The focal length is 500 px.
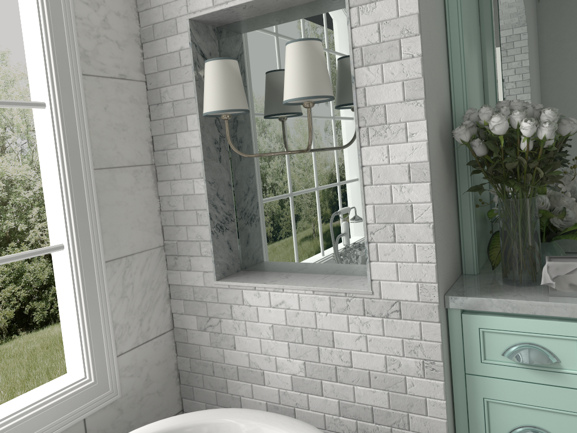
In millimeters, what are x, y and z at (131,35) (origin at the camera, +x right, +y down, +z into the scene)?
(-670, -679, 2125)

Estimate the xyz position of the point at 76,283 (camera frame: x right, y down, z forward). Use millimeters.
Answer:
(-785, 328, 1853)

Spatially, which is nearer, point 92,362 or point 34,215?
point 92,362

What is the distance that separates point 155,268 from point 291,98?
101cm

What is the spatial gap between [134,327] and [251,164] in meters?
0.84

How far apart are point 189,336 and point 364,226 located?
39.5 inches

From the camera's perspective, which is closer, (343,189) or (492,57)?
(343,189)

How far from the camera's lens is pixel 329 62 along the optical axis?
194cm

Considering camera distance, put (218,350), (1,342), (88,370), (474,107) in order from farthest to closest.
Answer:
(1,342) → (218,350) → (474,107) → (88,370)

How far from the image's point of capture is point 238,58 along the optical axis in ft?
7.05

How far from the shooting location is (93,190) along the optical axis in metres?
1.93

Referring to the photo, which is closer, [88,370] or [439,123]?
[439,123]

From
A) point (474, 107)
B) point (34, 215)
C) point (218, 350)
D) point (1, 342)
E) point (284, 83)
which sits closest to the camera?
point (284, 83)

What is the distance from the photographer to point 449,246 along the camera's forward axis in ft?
5.91

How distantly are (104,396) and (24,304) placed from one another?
5843mm

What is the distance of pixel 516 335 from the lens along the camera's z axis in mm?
1612

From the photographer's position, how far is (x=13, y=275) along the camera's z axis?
6813mm

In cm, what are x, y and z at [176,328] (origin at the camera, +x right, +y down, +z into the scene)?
(-51, 60, 227)

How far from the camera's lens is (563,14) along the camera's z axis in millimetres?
2054

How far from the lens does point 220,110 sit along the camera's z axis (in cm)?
186

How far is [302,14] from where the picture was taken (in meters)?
1.97

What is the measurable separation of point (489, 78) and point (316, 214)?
3.25 ft

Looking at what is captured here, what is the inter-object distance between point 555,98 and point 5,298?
275 inches
